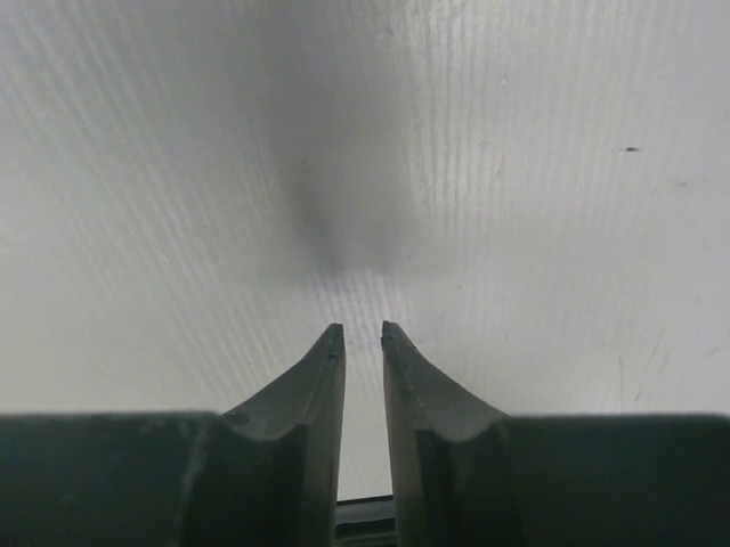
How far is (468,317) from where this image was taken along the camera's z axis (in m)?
0.169

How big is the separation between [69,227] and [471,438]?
0.149 meters

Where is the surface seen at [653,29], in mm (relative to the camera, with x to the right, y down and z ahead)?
(76, -65, 115)

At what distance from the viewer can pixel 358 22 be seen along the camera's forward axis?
0.367 ft

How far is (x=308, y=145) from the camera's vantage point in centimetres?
12.9

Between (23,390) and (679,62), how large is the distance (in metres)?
0.258

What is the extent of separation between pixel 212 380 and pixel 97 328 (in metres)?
0.047

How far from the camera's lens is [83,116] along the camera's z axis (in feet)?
0.401

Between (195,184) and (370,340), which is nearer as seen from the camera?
(195,184)

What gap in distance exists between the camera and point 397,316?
16.8cm

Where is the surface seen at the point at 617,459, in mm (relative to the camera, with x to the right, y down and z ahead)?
(18, 13, 32)

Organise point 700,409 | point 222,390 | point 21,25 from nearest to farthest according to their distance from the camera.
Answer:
1. point 21,25
2. point 222,390
3. point 700,409

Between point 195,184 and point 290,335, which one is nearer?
point 195,184

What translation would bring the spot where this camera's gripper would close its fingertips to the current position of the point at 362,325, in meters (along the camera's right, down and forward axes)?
(0.000, 0.000, 0.020)

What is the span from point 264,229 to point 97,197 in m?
0.051

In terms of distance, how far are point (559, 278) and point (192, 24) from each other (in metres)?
0.139

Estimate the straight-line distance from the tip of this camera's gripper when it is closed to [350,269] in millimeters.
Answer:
22

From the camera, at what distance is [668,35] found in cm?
11.6

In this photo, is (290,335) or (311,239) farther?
(290,335)

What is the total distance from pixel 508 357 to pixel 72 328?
0.556 ft

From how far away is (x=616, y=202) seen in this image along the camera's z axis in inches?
5.64

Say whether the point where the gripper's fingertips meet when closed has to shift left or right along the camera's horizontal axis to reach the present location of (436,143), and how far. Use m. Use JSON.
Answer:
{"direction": "right", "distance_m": 0.022}

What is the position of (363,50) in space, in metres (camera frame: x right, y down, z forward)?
(0.000, -0.059, 0.116)

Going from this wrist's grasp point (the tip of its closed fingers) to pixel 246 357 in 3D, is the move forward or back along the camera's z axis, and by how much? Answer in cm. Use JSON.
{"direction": "forward", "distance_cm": 2.8}

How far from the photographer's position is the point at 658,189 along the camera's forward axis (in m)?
0.142

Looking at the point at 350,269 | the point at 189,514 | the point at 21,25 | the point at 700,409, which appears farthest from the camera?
the point at 700,409

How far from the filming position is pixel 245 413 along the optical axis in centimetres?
7.6
